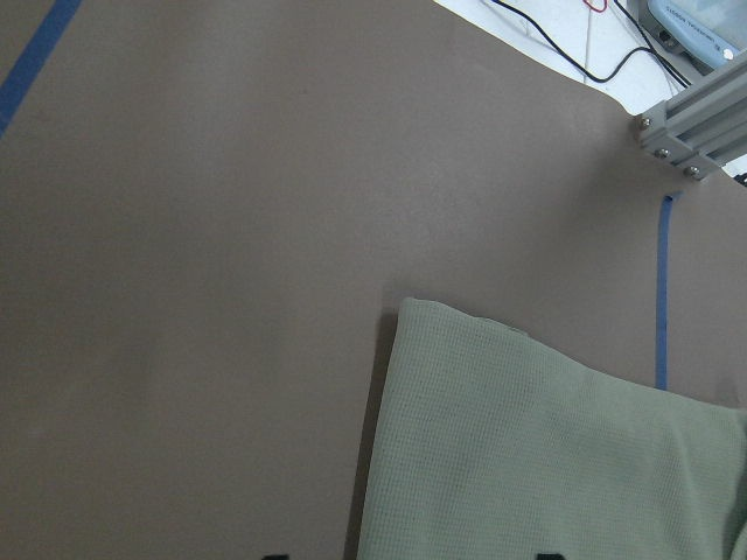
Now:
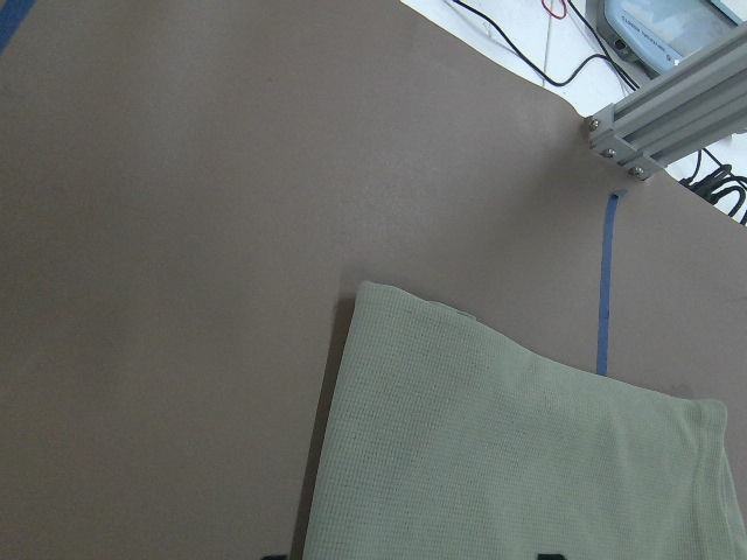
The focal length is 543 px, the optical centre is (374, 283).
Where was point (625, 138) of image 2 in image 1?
[679, 136]
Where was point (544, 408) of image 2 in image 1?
[600, 427]
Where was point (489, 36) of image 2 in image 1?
[527, 34]
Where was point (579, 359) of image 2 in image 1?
[637, 374]
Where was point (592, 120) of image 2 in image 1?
[642, 119]
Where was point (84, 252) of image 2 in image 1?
[123, 276]
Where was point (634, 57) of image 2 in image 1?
[680, 49]
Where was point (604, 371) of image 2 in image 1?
[663, 385]
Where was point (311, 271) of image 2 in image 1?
[352, 288]
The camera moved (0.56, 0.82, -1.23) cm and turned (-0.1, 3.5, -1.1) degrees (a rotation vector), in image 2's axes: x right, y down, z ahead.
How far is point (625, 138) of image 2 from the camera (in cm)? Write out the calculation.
Same point in image 1: (679, 136)
Lens distortion: small
With the camera's turn undone = (679, 136) rotated by (0.1, -3.5, 1.1) degrees = (640, 145)
Disparity in x = 640 - 625 = 15 px
Pixels from centre = 640 - 374 = 266 px
Depth = (focal length * move right - pixels from centre * move ahead) / disparity = (543 * 0.56 - 266 * (-1.23)) / 15 = (304.08 - (-327.18)) / 15 = 631.26 / 15 = 42.1 cm
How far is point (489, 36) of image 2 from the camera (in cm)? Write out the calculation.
Same point in image 1: (527, 34)
Lens distortion: small
With the camera's turn undone = (527, 34) rotated by (0.1, -3.5, 1.1) degrees = (497, 39)
Disparity in x = 497 - 489 = 8 px, too small to triangulate
Estimated depth: about 59.4 cm
